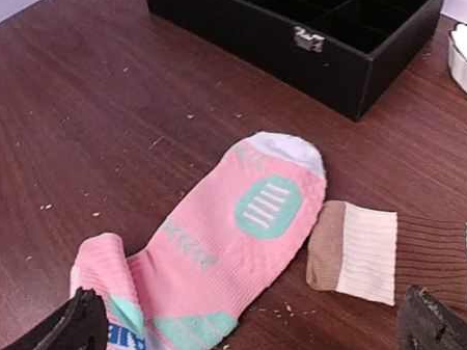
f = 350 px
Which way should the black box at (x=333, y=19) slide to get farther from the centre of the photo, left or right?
Right.

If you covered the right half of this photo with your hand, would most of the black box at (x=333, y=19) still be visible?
No.

